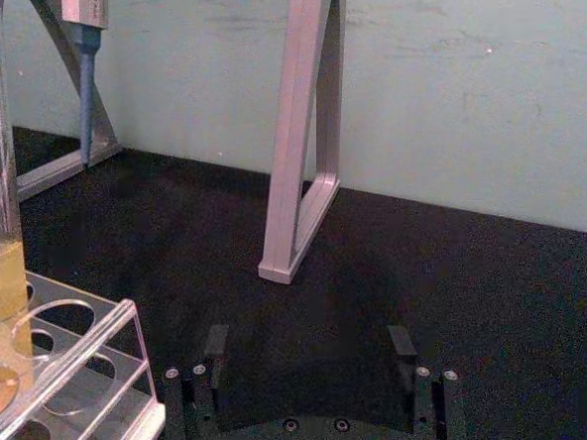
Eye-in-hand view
How much farther than pixel 217,270 is pixel 74,74 from the camera? Measure in millimeters. -> 107 mm
Pixel 409,292 and pixel 169,275: distance? Measure in millimeters. -> 181 mm
Can you tell how far pixel 409,292 is from the camera? Measure in millimeters. -> 293 mm
Find the real distance, not the image one, between pixel 325,65 and pixel 175,201. Measure in millimeters. -> 194 mm
closest to cam between pixel 175,201 and pixel 325,65? -> pixel 325,65
Check whether the distance from the camera to pixel 503,79 is below 690 mm. Yes or no? -> yes
What's the camera's distance to pixel 169,275? Measure in millimeters. -> 295 mm
